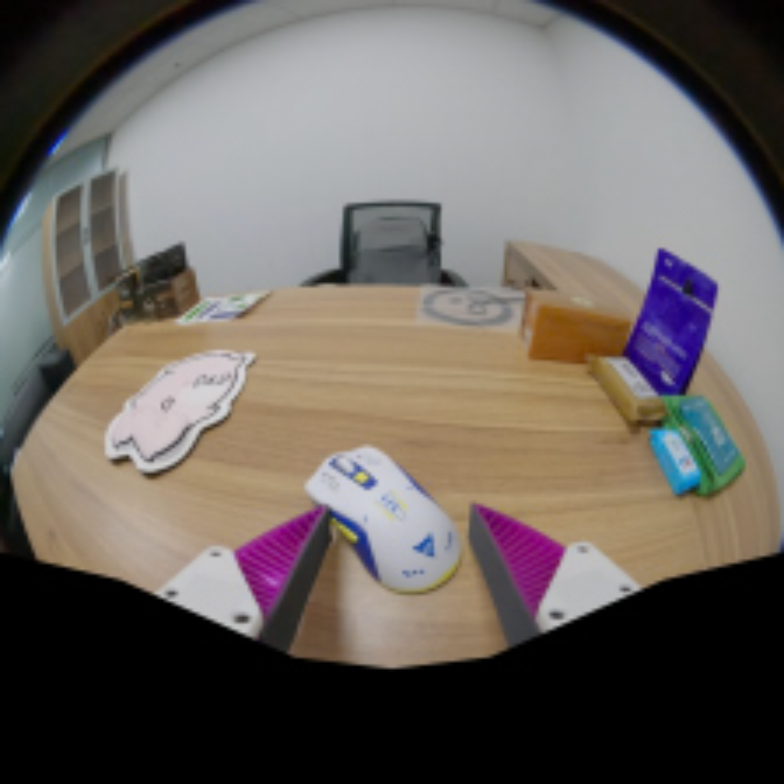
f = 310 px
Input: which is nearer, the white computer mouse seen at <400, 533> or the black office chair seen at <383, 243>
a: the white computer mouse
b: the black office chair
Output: a
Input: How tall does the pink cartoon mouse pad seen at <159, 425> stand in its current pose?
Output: 2 centimetres
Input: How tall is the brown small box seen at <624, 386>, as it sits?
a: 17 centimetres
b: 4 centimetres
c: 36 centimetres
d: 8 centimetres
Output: b
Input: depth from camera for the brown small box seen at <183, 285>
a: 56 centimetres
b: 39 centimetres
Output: a
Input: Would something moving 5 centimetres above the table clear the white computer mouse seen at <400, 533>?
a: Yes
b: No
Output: a
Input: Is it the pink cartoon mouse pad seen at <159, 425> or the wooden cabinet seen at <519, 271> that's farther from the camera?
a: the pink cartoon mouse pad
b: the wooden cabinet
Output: b
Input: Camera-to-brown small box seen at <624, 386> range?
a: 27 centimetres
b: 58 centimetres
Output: a
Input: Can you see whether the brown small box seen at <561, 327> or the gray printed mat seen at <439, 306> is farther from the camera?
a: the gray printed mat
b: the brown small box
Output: a
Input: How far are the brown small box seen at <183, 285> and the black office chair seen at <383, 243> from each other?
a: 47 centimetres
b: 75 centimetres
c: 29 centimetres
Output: b
